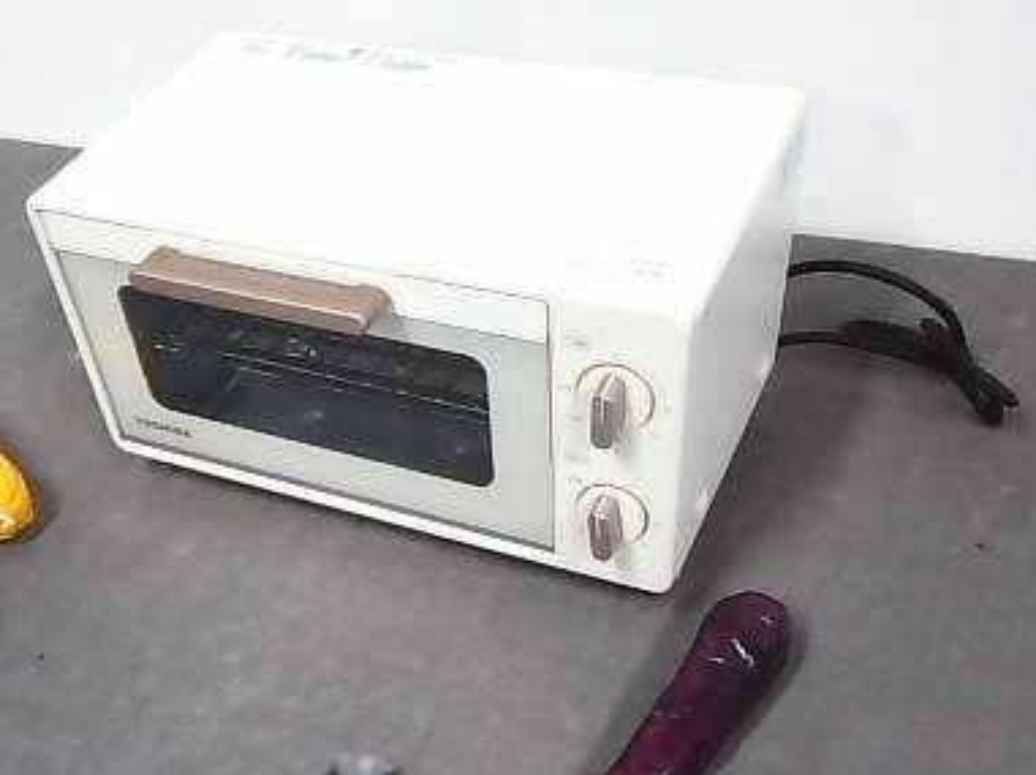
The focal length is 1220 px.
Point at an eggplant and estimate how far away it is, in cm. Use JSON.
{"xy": [738, 653], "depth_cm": 59.4}
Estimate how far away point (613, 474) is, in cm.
59.6
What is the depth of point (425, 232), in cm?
57.9
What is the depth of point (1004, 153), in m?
0.81
